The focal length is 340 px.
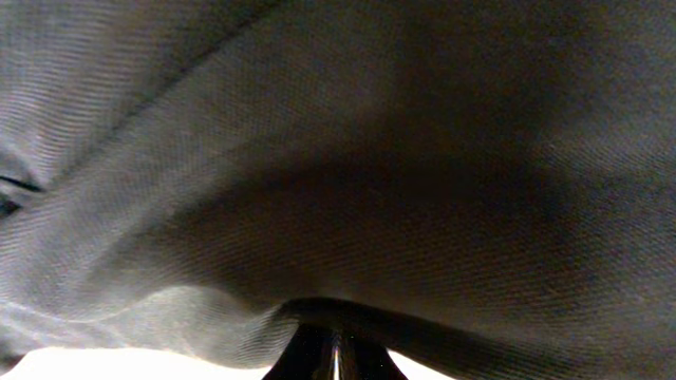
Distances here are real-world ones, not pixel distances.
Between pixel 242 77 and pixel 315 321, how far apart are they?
0.06 meters

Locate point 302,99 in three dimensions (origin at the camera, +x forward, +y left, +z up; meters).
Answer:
(0.071, 0.007, 0.018)

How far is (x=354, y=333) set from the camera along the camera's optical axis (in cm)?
7.1

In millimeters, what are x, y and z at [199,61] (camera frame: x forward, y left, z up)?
(72, 29, 27)

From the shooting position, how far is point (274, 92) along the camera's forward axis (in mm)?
71

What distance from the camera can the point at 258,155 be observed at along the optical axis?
0.253ft

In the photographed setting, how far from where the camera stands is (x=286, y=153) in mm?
76

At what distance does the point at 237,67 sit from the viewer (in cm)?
7.1

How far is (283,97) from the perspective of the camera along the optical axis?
71 mm

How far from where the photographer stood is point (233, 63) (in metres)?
0.07

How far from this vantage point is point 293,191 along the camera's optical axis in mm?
79

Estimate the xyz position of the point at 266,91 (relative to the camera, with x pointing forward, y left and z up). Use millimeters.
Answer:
(71, 14, 20)

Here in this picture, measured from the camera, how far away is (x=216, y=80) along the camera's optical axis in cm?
7.3
